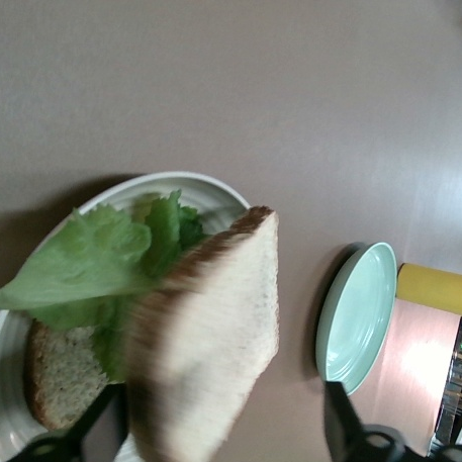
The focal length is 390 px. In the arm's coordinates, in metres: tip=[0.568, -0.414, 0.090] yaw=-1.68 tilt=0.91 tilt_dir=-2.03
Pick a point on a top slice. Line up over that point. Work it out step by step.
Top slice: pixel (208, 339)
Spot straight below the gripper: (218, 389)
Offset right in the image ≈ -0.001 m
Offset up in the image ≈ 0.025 m
Image right, in the arm's axes = (cos(yaw), sin(yaw)) = (cos(-1.68), sin(-1.68)) = (-0.109, -0.994)
Image up, in the arm's axes = (-sin(yaw), cos(yaw)) = (0.994, -0.109)
Move = offset right · image right + offset up · image up = -0.001 · (-0.109, -0.994) + 0.025 · (0.994, -0.109) = (0.025, -0.002) m
Goal = tip + move = (0.568, -0.414) + (0.025, -0.002) = (0.593, -0.416) m
Length of the move = √(0.025² + (-0.002)²) = 0.025 m
Lined up before the move (within 0.02 m)? 0.025 ≥ 0.02, so no
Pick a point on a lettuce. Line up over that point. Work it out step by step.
Lettuce: pixel (98, 258)
Spot straight below the gripper: (218, 389)
Offset right in the image ≈ -0.016 m
Offset up in the image ≈ 0.054 m
Image right, in the arm's axes = (cos(yaw), sin(yaw)) = (cos(-1.68), sin(-1.68)) = (-0.109, -0.994)
Image up, in the arm's axes = (-sin(yaw), cos(yaw)) = (0.994, -0.109)
Move = offset right · image right + offset up · image up = -0.016 · (-0.109, -0.994) + 0.054 · (0.994, -0.109) = (0.055, 0.010) m
Goal = tip + move = (0.568, -0.414) + (0.055, 0.010) = (0.623, -0.404) m
Length of the move = √(0.055² + 0.010²) = 0.056 m
Lined up before the move (within 0.02 m)? 0.056 ≥ 0.02, so no
